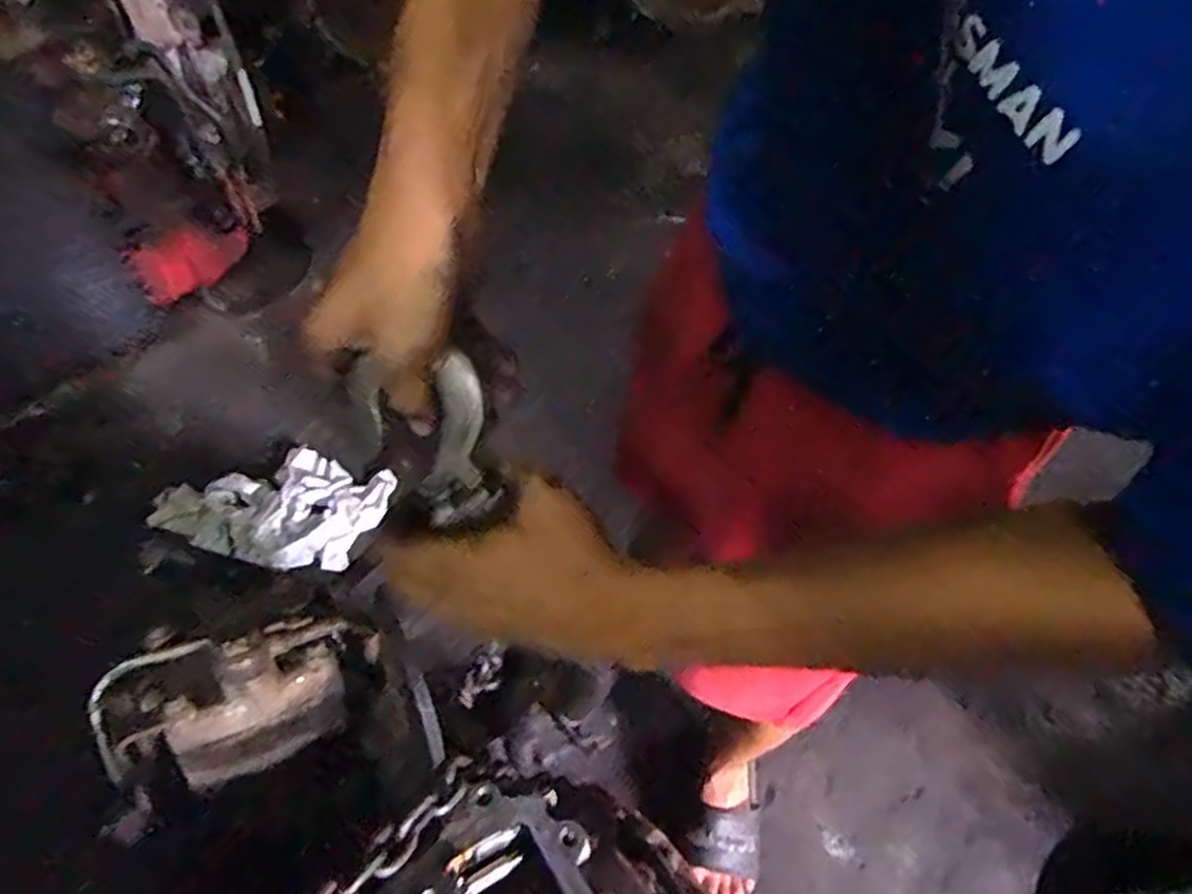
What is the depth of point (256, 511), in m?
1.396
